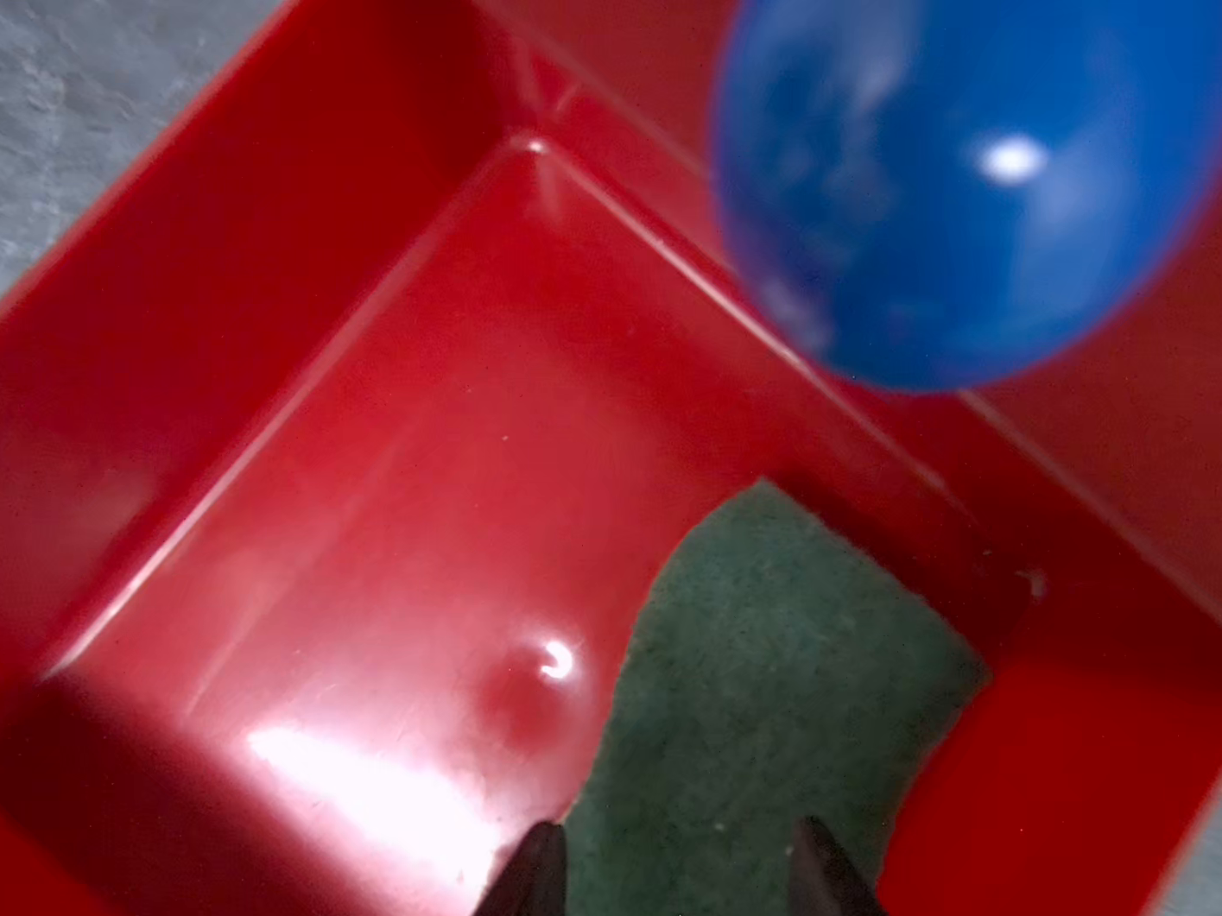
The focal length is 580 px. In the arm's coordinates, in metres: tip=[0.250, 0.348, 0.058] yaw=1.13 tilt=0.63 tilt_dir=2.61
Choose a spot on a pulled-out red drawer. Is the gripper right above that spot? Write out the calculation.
Pulled-out red drawer: at (368, 502)
Where the gripper would land: (670, 775)
Gap right in the picture ≈ -0.076 m
Gap up in the picture ≈ 0.060 m
Picture right, in the arm's axes = (cos(yaw), sin(yaw)) = (cos(1.13), sin(1.13)) = (0.427, 0.904)
Picture up, in the arm's axes = (-sin(yaw), cos(yaw)) = (-0.904, 0.427)
Move = gap right × picture right + gap up × picture up = -0.076 × (0.427, 0.904) + 0.060 × (-0.904, 0.427) = (-0.087, -0.043) m
Goal = tip + move = (0.250, 0.348) + (-0.087, -0.043) = (0.163, 0.305) m
Distance to move = √((-0.087)² + (-0.043)²) = 0.097 m
Lined up (within 0.02 m)? 0.097 ≥ 0.02, so no
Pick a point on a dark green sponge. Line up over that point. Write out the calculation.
Dark green sponge: at (774, 683)
Where the gripper would land: (670, 775)
Gap right in the picture ≈ 0.025 m
Gap up in the picture ≈ 0.020 m
Picture right, in the arm's axes = (cos(yaw), sin(yaw)) = (cos(1.13), sin(1.13)) = (0.427, 0.904)
Picture up, in the arm's axes = (-sin(yaw), cos(yaw)) = (-0.904, 0.427)
Move = gap right × picture right + gap up × picture up = 0.025 × (0.427, 0.904) + 0.020 × (-0.904, 0.427) = (-0.007, 0.031) m
Goal = tip + move = (0.250, 0.348) + (-0.007, 0.031) = (0.243, 0.379) m
Distance to move = √((-0.007)² + 0.031²) = 0.032 m
Lined up to begin with (within 0.02 m)? 0.032 ≥ 0.02, so no
